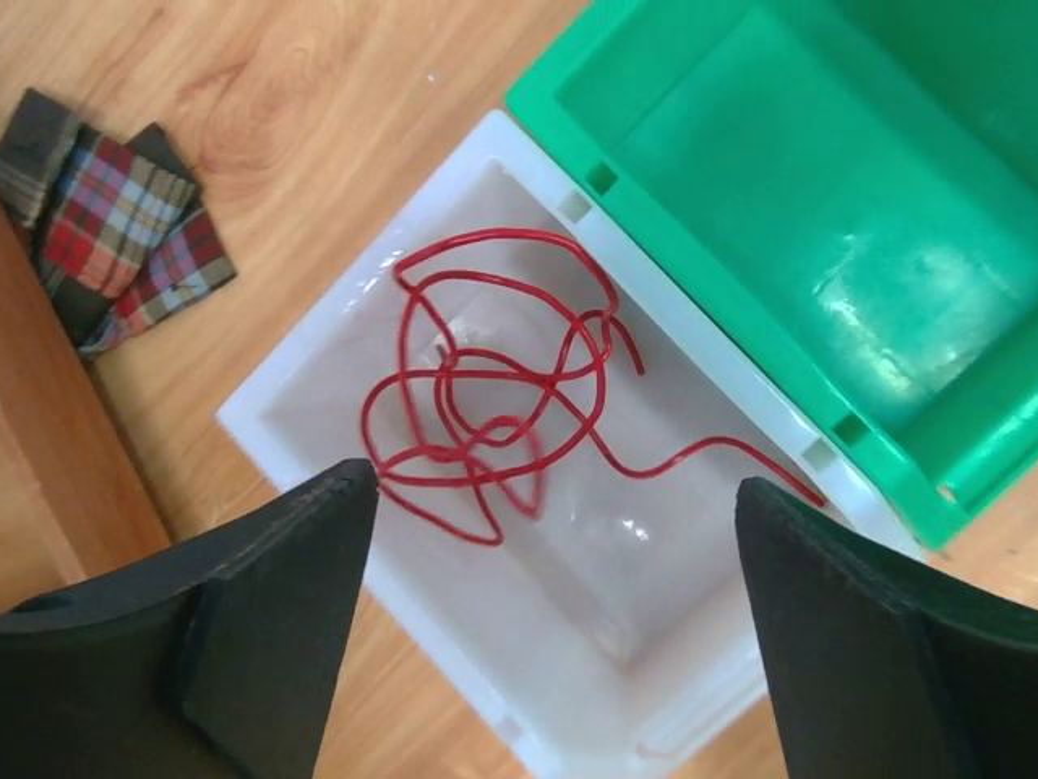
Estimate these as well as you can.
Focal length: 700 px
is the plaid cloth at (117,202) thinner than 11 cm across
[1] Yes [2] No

1

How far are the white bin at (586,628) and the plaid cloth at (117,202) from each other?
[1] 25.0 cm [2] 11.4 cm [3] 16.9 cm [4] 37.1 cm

1

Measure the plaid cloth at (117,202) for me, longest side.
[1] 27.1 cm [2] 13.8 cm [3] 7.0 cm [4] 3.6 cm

3

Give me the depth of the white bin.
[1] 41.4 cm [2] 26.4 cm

2

